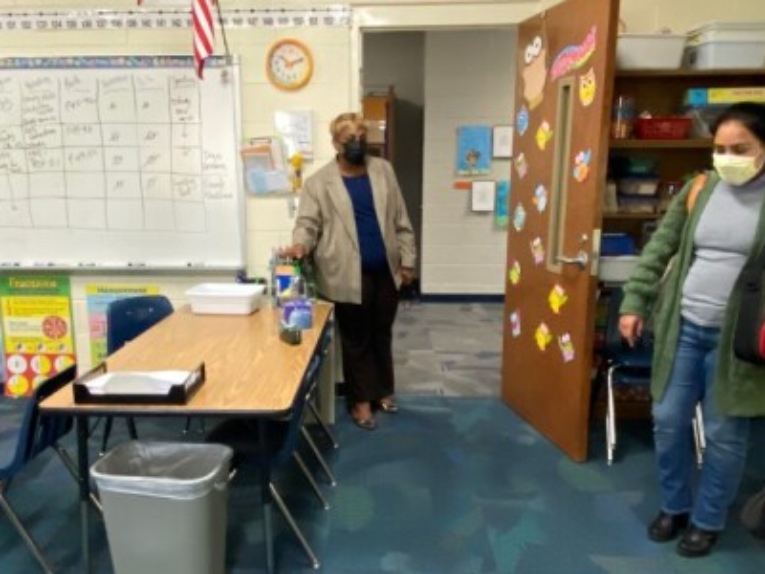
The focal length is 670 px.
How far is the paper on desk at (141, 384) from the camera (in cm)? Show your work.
Opposite edges: (86, 381), (196, 380)
True size ≈ 33.6 cm
Size in pixels = √((196 − 86)² + (381 − 380)²) = 110 px
Distance from the camera = focal length × true size ÷ size in pixels = 670 × 33.6 ÷ 110 = 204.7 cm
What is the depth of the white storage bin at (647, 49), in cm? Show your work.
Opposite edges: (615, 50), (686, 49)
True size ≈ 34.7 cm
Size in pixels = √((686 − 615)² + (50 − 49)²) = 71 px
Distance from the camera = focal length × true size ÷ size in pixels = 670 × 34.7 ÷ 71 = 327.5 cm
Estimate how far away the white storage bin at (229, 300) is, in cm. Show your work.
Opposite edges: (185, 298), (262, 298)
True size ≈ 37.2 cm
Size in pixels = 262 − 185 = 77 px
Distance from the camera = focal length × true size ÷ size in pixels = 670 × 37.2 ÷ 77 = 323.7 cm
